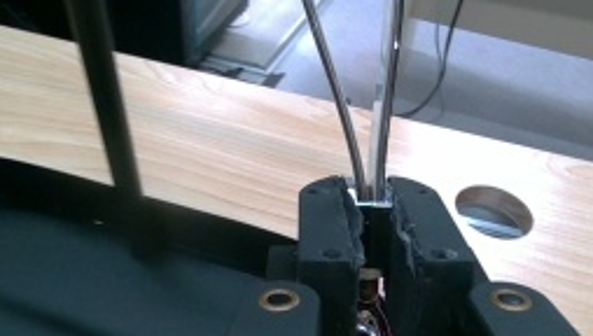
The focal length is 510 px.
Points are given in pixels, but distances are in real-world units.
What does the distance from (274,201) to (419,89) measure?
1.519 m

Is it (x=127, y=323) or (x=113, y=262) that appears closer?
(x=127, y=323)

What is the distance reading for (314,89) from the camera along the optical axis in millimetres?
1735

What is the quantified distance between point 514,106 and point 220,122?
1.655 meters

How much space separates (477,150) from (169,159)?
0.714ft

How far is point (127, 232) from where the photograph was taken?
0.823 ft

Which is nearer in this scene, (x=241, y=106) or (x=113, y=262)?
(x=113, y=262)

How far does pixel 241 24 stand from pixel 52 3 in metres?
0.757

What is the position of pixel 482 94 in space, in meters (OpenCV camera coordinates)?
(0.674, -0.266, 1.819)

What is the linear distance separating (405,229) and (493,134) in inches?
65.28

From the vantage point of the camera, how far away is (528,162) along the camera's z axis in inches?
14.19

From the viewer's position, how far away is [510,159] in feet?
1.183

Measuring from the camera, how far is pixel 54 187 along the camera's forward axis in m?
0.267

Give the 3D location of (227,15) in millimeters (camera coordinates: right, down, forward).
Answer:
(-252, -564, 1925)

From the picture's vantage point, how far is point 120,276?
0.251 m

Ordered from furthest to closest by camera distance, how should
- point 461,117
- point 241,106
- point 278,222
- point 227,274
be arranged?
point 461,117 → point 241,106 → point 278,222 → point 227,274

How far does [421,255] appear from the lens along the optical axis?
78 mm

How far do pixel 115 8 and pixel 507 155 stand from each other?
1393mm

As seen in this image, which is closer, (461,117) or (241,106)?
(241,106)

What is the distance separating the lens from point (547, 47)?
53.90 inches

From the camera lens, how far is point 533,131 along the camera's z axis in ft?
5.455

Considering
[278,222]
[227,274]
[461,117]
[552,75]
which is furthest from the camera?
[552,75]

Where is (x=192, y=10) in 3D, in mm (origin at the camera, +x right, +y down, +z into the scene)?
(-311, -474, 1576)
